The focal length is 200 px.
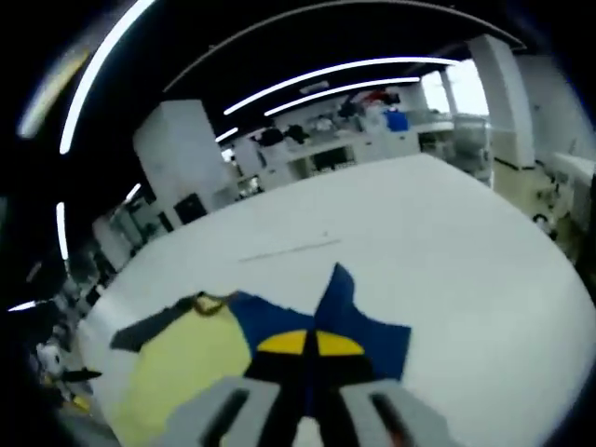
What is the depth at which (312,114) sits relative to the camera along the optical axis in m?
5.01

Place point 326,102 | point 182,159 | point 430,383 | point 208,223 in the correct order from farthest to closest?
point 326,102
point 182,159
point 208,223
point 430,383

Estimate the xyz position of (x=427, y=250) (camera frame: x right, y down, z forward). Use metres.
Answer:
(0.206, 0.019, 0.286)

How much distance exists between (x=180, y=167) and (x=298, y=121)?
4.10m

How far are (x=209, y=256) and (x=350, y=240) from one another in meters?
0.45

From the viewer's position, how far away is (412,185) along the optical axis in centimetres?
51.0

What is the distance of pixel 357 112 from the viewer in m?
4.93

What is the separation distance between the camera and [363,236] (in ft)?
1.28

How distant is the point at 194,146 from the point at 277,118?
3439 millimetres

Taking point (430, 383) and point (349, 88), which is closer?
point (430, 383)

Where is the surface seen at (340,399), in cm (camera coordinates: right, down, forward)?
(1.2, 5.8, 5.3)

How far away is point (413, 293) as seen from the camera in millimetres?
233

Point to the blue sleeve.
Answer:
[340,307]

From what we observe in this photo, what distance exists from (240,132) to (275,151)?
3408 millimetres

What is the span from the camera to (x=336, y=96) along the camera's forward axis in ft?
15.61

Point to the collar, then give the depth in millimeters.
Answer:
[209, 303], 361 millimeters

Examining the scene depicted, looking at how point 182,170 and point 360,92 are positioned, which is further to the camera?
point 360,92

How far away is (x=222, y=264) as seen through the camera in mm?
507

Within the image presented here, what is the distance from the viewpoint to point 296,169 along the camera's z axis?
8.337 feet
